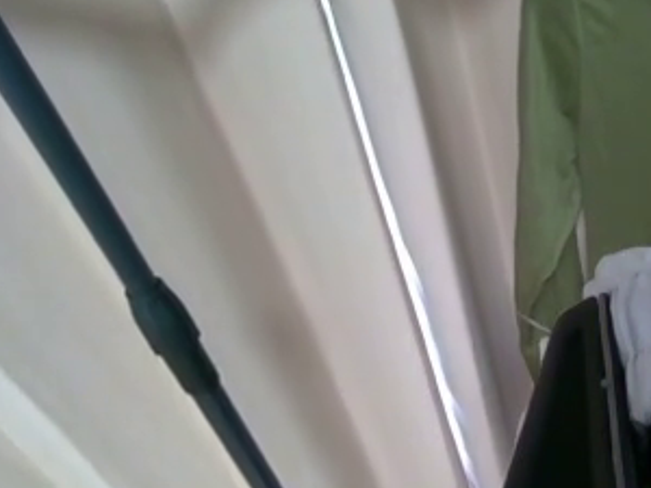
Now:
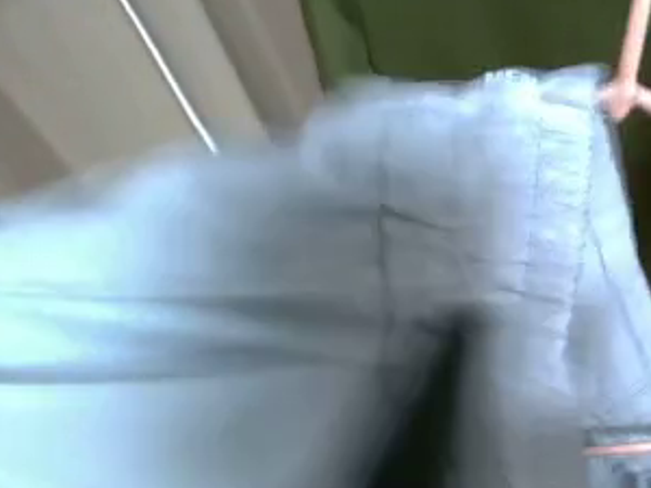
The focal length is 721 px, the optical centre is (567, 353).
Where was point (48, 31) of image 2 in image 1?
[266, 75]
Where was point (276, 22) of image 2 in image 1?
[492, 103]
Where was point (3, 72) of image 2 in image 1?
[221, 108]
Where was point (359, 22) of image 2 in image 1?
[573, 115]
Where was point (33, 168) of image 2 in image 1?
[225, 202]
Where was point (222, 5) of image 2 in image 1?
[441, 77]
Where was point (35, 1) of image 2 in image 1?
[260, 44]
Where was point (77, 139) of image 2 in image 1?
[270, 183]
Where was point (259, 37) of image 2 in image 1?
[470, 116]
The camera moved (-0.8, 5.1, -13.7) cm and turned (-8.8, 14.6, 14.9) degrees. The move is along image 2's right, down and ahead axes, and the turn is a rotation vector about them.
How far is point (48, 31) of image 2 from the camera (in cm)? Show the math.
Same point in image 1: (266, 75)
Lens distortion: small
Without the rotation = (266, 75) rotated by (8.8, -14.6, -14.9) degrees = (-115, 14)
Shift in x = -115 - 48 = -163 px
Pixels from centre = -115 - 567 = -682 px
Depth = (focal length * move right - pixels from centre * move ahead) / shift = (721 * (-0.8) - (-682) * (-13.7)) / (-163) = (-576.8 - 9343.4) / (-163) = -9920.2 / (-163) = 60.9 cm
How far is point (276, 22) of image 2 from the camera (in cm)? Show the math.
Same point in image 1: (492, 103)
Lens distortion: small
Without the rotation = (492, 103) rotated by (8.8, -14.6, -14.9) degrees = (197, 5)
Shift in x = 197 - 276 = -79 px
Pixels from centre = 197 - 567 = -370 px
Depth = (focal length * move right - pixels from centre * move ahead) / shift = (721 * (-0.8) - (-370) * (-13.7)) / (-79) = (-576.8 - 5069) / (-79) = -5645.8 / (-79) = 71.5 cm
